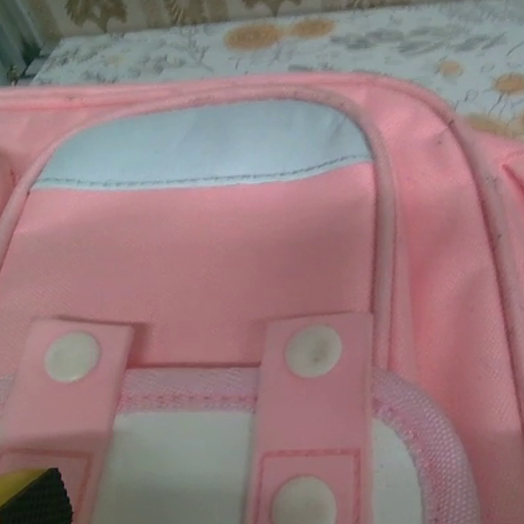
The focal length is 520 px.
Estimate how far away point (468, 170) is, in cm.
15.5
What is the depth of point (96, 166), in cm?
16.7
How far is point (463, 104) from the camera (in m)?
0.276
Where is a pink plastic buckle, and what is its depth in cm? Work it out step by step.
Position in the image: (308, 520)
Edge pixels: (253, 451), (371, 456)
Span in pixels = √((371 - 253)² + (456 - 451)²) = 118 px
Real span ≈ 2.4 cm
Distance = focal length × real span / span in pixels = 520 × 2.4 / 118 = 10.6 cm
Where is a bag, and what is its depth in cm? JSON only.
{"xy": [320, 333], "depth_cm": 11.6}
